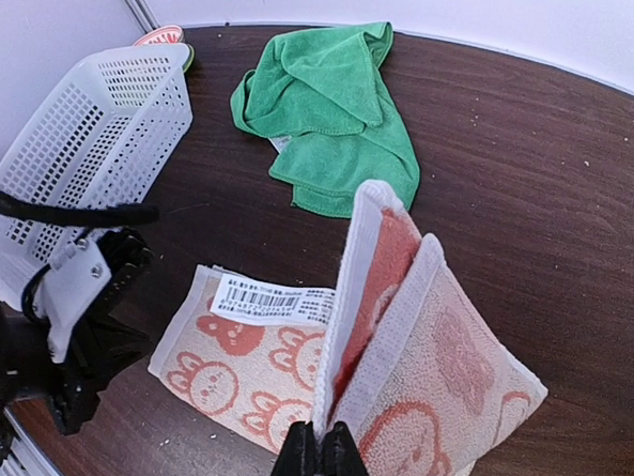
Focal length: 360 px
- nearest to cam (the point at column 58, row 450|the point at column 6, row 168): point at column 58, row 450
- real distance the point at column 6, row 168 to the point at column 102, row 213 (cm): 38
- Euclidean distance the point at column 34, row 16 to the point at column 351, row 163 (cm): 63
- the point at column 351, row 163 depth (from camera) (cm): 36
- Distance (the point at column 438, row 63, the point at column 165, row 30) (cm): 44
